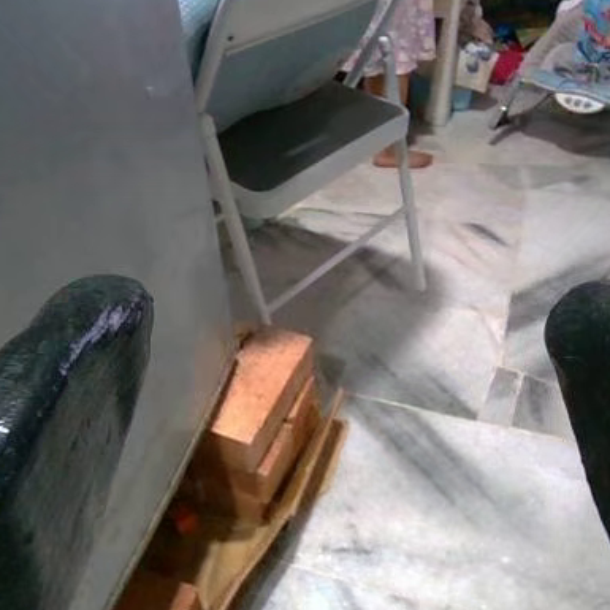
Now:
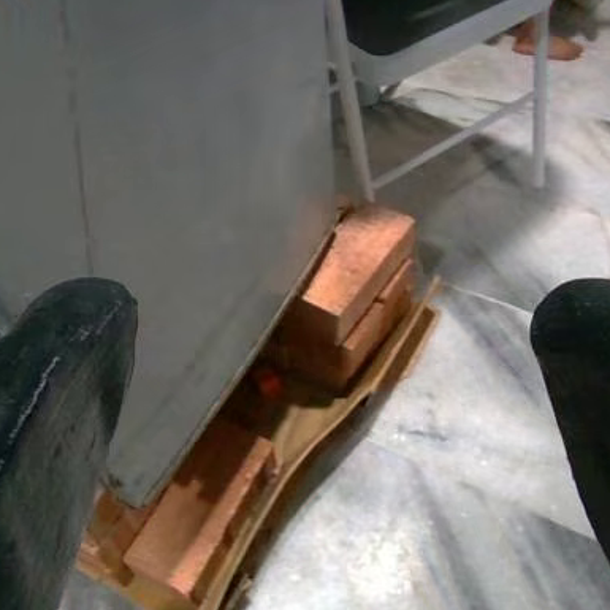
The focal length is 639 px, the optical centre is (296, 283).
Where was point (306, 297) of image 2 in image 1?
[215, 428]
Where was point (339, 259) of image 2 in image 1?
[245, 385]
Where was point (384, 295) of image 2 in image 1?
[292, 415]
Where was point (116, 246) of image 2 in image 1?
hidden
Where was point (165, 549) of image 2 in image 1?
out of view
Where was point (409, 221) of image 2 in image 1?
[307, 340]
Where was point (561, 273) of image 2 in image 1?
[455, 369]
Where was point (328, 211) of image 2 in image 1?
[228, 339]
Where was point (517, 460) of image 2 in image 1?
[442, 563]
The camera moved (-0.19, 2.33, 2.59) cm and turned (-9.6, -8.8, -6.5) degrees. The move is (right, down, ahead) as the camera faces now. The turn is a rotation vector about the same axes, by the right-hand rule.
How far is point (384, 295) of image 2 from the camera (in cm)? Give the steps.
Match in image 1: (292, 415)
Lens distortion: small
Without the rotation = (292, 415) rotated by (9.6, 8.8, 6.5) degrees = (381, 311)
Parallax in y = 311 - 295 = 16 px
Pixels from centre = 311 - 283 = 28 px
Depth = (focal length × move down - pixels from centre × move ahead) / parallax = (639 × 2.33 - 28 × 2.59) / 16 = (1488.87 - 72.52) / 16 = 1416.35 / 16 = 88.5 cm
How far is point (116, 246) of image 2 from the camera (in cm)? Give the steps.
Match in image 1: hidden, so can't triangulate
Depth ≈ 45.8 cm
